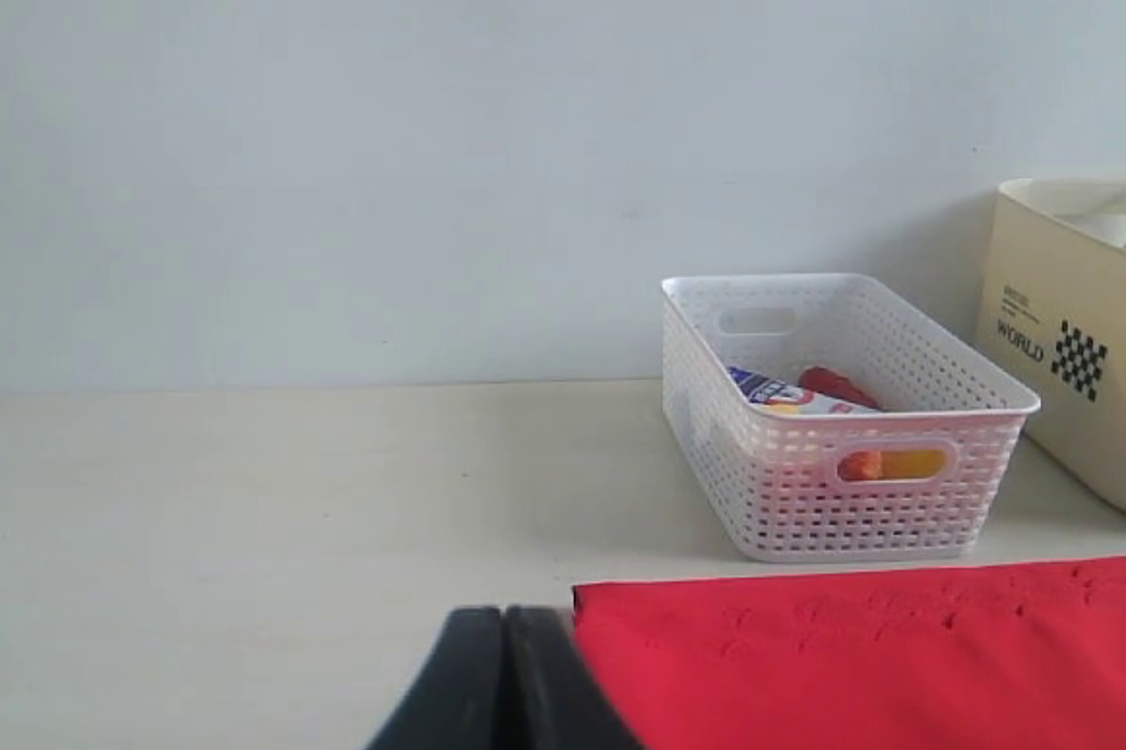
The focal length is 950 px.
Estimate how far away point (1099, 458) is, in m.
0.537
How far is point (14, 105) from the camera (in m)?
0.573
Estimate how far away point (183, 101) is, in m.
0.578
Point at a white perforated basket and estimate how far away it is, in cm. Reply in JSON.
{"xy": [766, 466], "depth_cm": 45.8}
